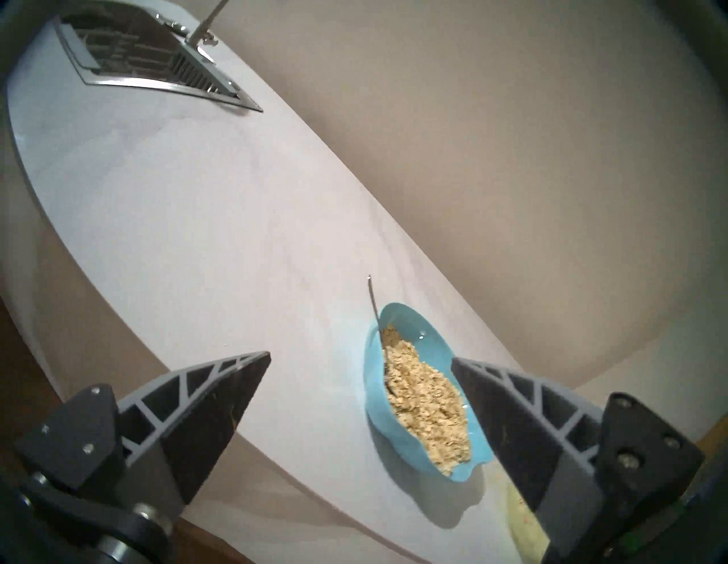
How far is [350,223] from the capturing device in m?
0.60

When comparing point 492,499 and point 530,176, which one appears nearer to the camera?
point 492,499

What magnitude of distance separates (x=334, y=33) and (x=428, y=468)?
1243 millimetres

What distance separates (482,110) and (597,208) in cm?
57.1

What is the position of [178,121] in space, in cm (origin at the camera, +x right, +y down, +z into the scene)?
(-26.8, -23.5, 34.9)

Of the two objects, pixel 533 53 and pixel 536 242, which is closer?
pixel 533 53

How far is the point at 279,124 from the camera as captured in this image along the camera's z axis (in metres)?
0.70

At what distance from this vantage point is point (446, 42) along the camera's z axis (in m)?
0.80

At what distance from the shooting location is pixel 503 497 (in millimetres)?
362

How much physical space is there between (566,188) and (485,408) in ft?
3.81

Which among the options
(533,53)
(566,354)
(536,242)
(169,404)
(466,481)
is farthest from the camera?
(566,354)

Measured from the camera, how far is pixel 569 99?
78.5cm

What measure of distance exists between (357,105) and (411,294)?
30.29 inches

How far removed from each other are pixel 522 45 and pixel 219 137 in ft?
3.31

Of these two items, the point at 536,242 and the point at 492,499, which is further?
the point at 536,242

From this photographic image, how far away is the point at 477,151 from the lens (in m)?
0.94

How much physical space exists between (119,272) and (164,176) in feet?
0.49

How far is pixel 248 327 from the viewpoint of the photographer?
0.24 metres

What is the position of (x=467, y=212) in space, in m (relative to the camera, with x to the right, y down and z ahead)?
(0.402, -0.270, 1.035)

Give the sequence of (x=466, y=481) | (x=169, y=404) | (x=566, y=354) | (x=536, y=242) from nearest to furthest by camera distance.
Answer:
(x=169, y=404)
(x=466, y=481)
(x=536, y=242)
(x=566, y=354)

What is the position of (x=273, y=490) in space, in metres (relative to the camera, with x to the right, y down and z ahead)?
(-0.064, 0.149, 0.180)

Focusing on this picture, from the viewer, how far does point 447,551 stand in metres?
0.23

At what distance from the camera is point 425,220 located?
3.541ft
